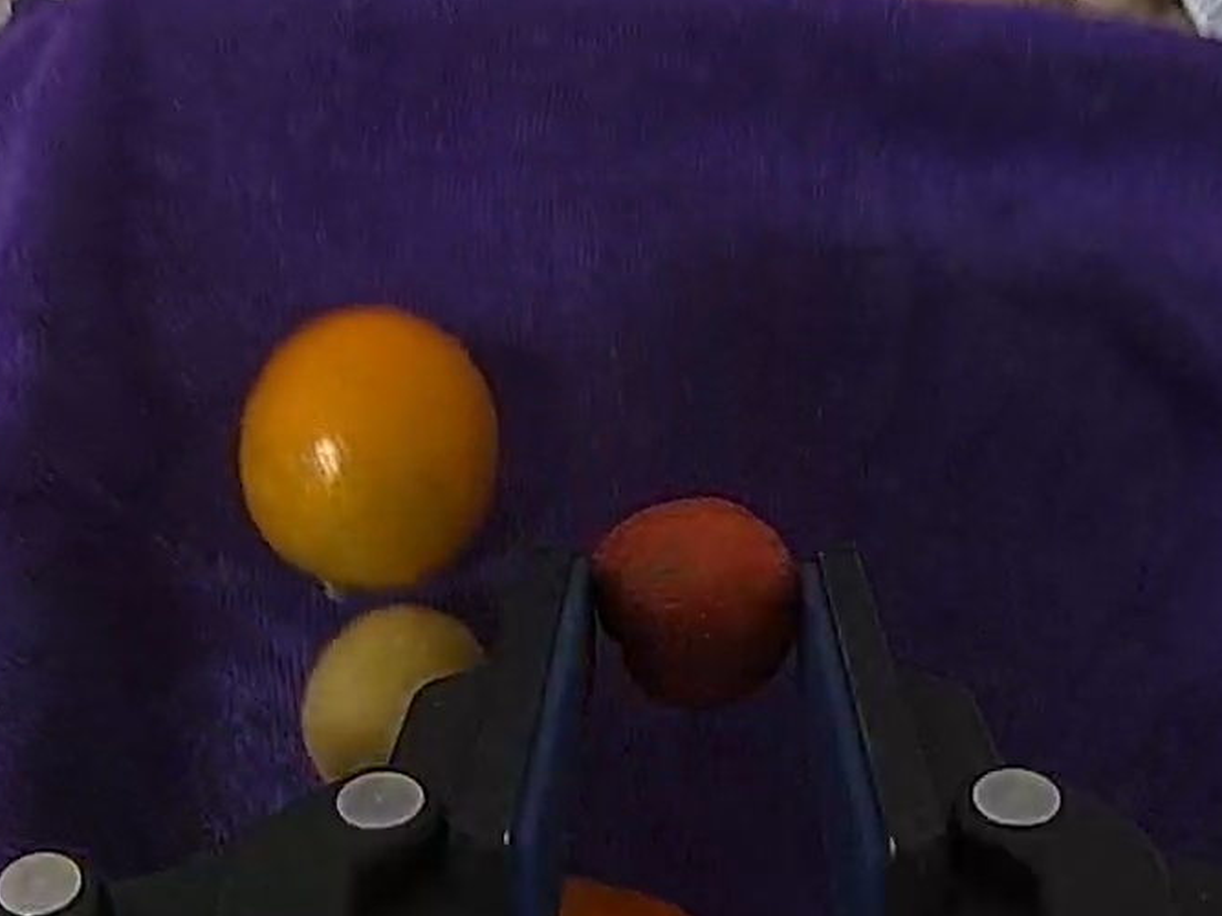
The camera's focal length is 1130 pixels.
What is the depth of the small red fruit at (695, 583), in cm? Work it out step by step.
True size ≈ 2.2 cm
Endpoints: (676, 500), (723, 703)
Apparent size = sqrt((723 - 676)^2 + (703 - 500)^2) = 208 px
Depth = focal length * true size / apparent size = 1130 * 2.2 / 208 = 12.0 cm
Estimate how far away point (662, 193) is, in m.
0.183
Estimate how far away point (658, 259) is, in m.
0.180
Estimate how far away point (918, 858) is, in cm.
7.2
